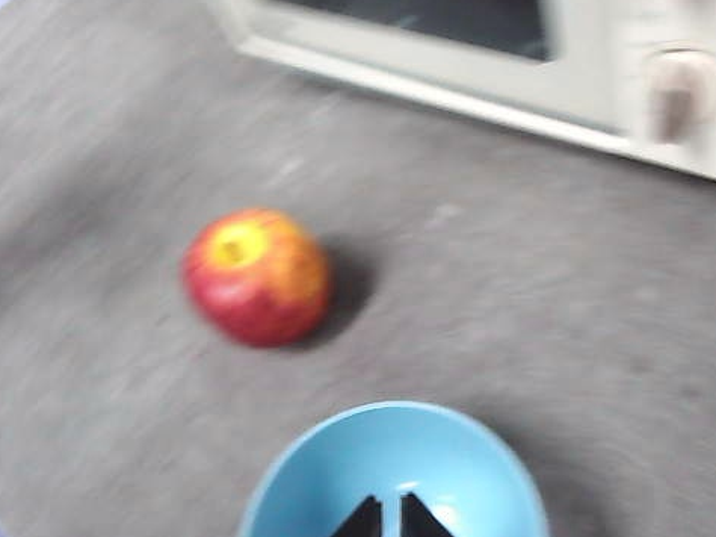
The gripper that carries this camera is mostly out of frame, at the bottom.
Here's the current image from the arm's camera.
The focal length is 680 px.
1. How far is the apple from the end of the gripper fingers (m)?
0.234m.
